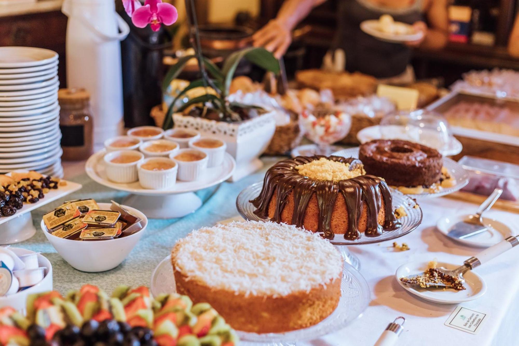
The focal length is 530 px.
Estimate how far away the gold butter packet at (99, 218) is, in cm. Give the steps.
Endpoints: (83, 216), (118, 218)
True size ~ 7.8 cm
Size in the image = sqrt((118 - 83)**2 + (218 - 216)**2) = 35 px
Depth = focal length * true size / size in the image = 530 * 7.8 / 35 = 118.1 cm
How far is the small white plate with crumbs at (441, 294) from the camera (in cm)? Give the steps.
Endpoints: (395, 277), (486, 287)
True size ~ 20.5 cm
Size in the image = sqrt((486 - 395)**2 + (287 - 277)**2) = 92 px
Depth = focal length * true size / size in the image = 530 * 20.5 / 92 = 118.1 cm
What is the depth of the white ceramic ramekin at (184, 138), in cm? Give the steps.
Endpoints: (165, 130), (198, 137)
True size ~ 10.8 cm
Size in the image = sqrt((198 - 165)**2 + (137 - 130)**2) = 34 px
Depth = focal length * true size / size in the image = 530 * 10.8 / 34 = 168.4 cm
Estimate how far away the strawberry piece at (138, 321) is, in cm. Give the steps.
Endpoints: (126, 321), (146, 321)
True size ~ 2.7 cm
Size in the image = 146 - 126 = 20 px
Depth = focal length * true size / size in the image = 530 * 2.7 / 20 = 71.5 cm
